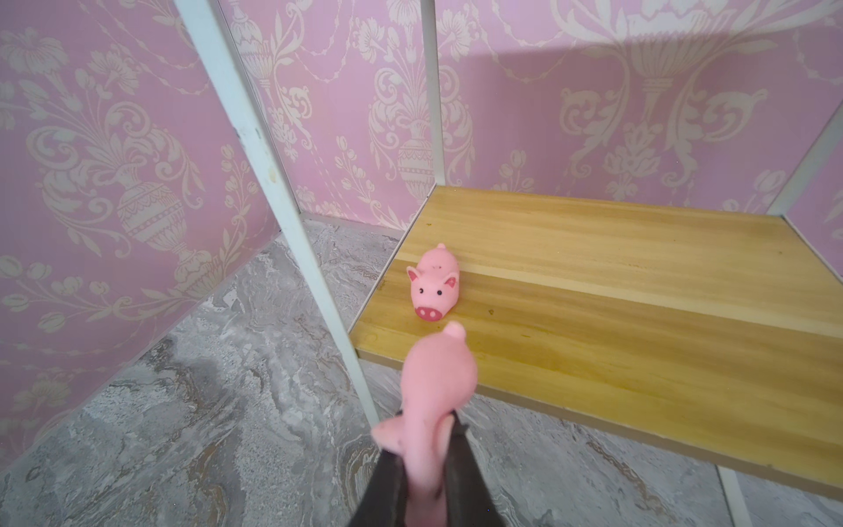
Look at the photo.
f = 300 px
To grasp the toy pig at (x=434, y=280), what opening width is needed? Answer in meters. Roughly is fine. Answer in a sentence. From the image, the width of the toy pig at (x=434, y=280) is estimated at 0.03m.
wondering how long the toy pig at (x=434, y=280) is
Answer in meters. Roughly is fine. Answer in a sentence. The real-world length of the toy pig at (x=434, y=280) comes to approximately 0.04m.
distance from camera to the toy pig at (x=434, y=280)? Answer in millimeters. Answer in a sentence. The camera sees the toy pig at (x=434, y=280) at a depth of 182mm.
